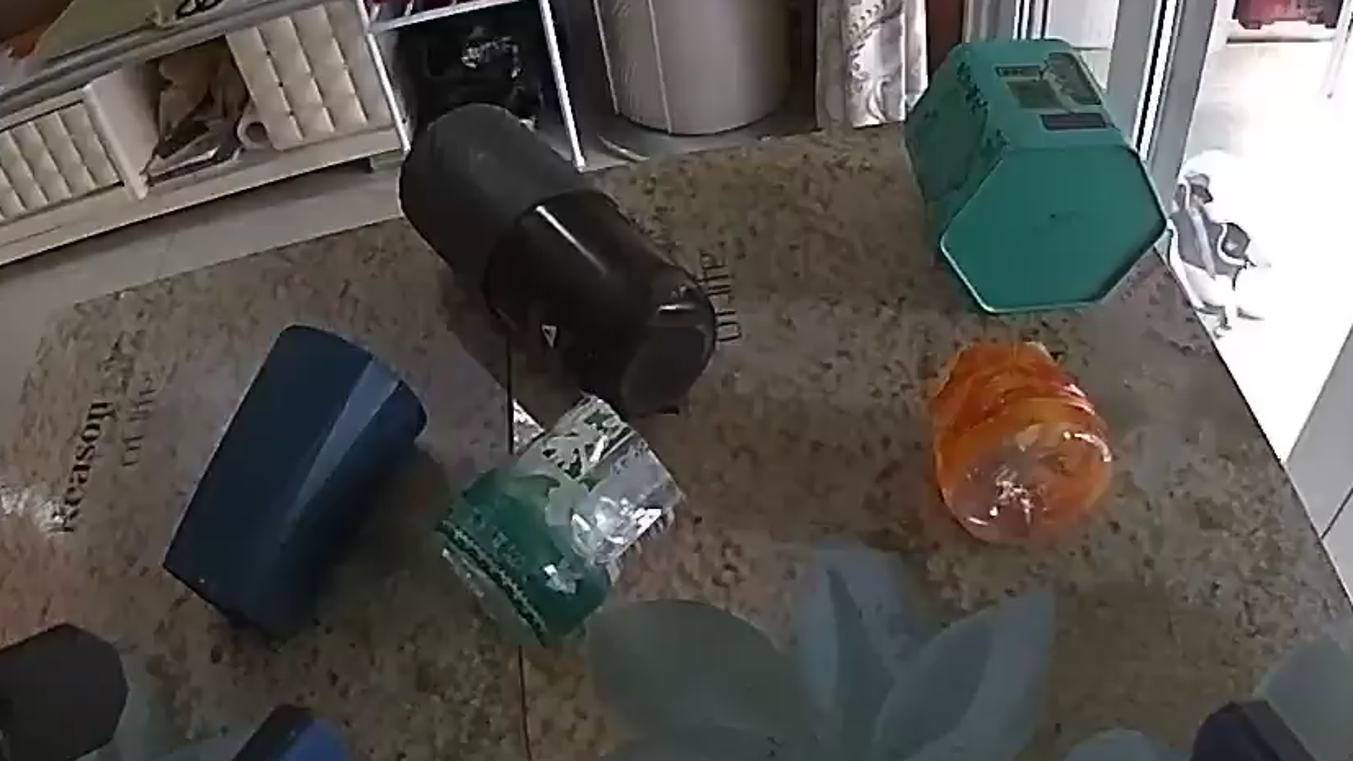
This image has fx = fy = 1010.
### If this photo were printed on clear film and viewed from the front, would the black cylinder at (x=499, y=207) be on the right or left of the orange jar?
Left

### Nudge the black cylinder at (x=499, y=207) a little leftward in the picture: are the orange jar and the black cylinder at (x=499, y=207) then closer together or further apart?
Further apart

